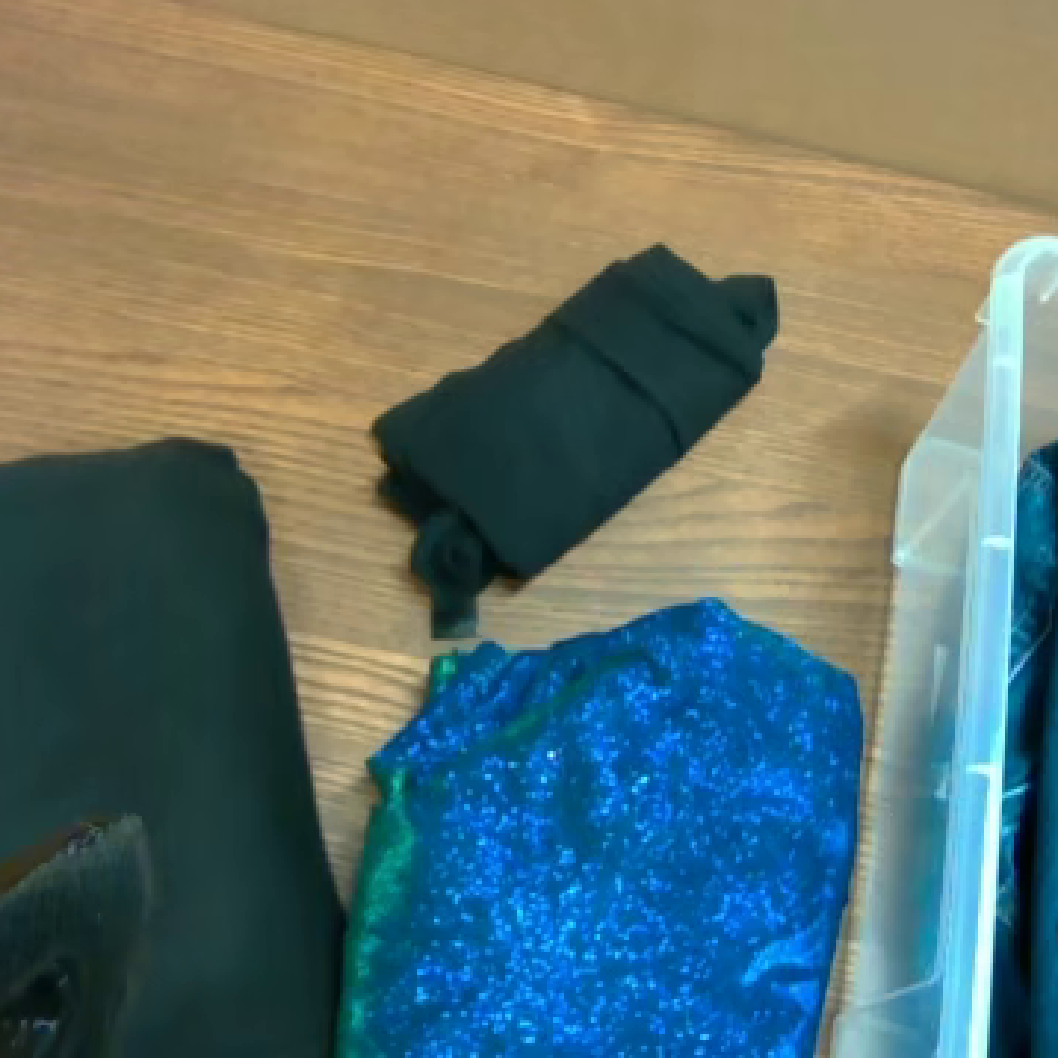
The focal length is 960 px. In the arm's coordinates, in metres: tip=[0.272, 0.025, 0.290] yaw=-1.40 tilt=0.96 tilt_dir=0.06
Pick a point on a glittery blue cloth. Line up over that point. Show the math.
Glittery blue cloth: at (610, 852)
Going straight down, the gripper lands at: (480, 983)
Error right in the image ≈ 0.041 m
Error up in the image ≈ 0.041 m
Image right, in the arm's axes = (cos(yaw), sin(yaw)) = (cos(-1.40), sin(-1.40)) = (0.170, -0.985)
Image up, in the arm's axes = (-sin(yaw), cos(yaw)) = (0.985, 0.170)
Move = error right × image right + error up × image up = 0.041 × (0.170, -0.985) + 0.041 × (0.985, 0.170) = (0.047, -0.033) m
New position = tip + move = (0.272, 0.025) + (0.047, -0.033) = (0.319, -0.008) m
Distance to move = √(0.047² + (-0.033)²) = 0.057 m
Lined up to begin with (within 0.02 m)? 0.057 ≥ 0.02, so no
